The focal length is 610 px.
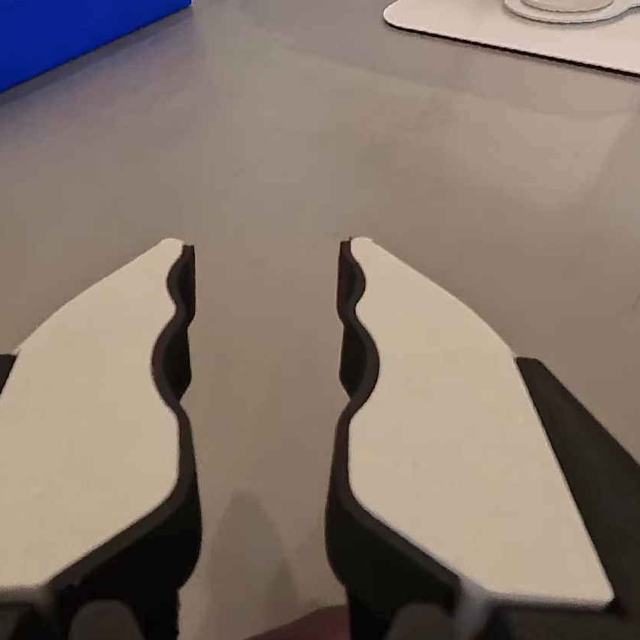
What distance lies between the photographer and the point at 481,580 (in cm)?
6.6

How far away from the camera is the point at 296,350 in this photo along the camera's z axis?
239 mm

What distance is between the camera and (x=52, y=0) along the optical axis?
40.7 cm

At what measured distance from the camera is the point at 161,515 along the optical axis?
6.9cm

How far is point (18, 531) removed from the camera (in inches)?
2.60

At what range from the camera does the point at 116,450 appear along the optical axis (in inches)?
3.00
